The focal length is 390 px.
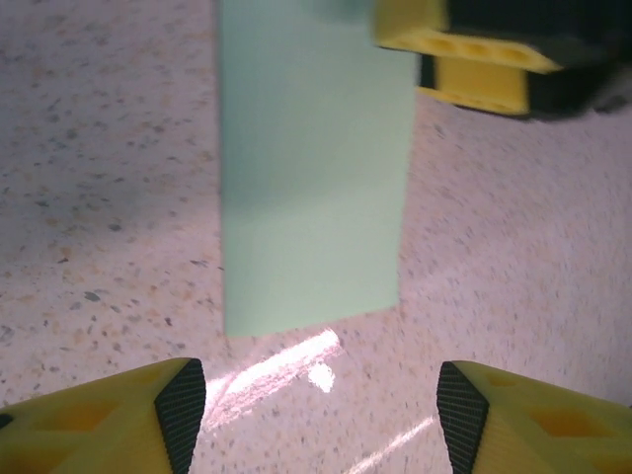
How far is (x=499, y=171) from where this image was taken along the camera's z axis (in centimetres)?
24.7

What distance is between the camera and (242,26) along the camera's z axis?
0.161m

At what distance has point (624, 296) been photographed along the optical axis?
1.126 ft

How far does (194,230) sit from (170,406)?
0.092 meters

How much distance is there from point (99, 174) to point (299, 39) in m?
0.104

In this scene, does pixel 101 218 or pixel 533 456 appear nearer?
pixel 533 456

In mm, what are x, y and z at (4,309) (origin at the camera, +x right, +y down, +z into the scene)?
(-105, 25, 128)

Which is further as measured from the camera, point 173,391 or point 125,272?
point 125,272

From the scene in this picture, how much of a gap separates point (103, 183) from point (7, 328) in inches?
2.29

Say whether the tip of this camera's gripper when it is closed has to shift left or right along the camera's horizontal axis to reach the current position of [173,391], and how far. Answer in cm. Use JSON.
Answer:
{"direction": "left", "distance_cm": 2.9}

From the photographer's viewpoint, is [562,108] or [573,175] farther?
[573,175]

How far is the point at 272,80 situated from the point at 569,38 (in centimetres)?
11.0

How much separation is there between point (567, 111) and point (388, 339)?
0.454 ft

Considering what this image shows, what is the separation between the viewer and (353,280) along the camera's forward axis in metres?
0.196

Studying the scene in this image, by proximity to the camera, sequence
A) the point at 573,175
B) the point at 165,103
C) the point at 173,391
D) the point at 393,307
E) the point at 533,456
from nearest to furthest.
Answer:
1. the point at 533,456
2. the point at 173,391
3. the point at 165,103
4. the point at 393,307
5. the point at 573,175

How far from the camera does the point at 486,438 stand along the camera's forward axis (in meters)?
0.068

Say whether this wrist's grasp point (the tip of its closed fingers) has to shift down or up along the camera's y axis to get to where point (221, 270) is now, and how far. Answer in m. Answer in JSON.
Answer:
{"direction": "up", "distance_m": 0.020}

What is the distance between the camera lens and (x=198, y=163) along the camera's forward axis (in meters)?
0.156

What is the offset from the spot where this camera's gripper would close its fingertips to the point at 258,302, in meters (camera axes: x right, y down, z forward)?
(-0.027, -0.005, 0.079)

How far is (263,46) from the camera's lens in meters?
0.165

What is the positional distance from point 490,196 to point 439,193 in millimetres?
45

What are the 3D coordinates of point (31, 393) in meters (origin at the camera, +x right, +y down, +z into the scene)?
(-0.099, 0.055, 0.133)

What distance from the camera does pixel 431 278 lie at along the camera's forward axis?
22.4 cm

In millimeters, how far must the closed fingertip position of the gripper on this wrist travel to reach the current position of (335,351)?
104

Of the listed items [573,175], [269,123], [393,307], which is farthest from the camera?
[573,175]

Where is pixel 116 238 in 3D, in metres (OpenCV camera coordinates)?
(-0.075, 0.001, 0.143)

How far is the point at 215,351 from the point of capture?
16.4 cm
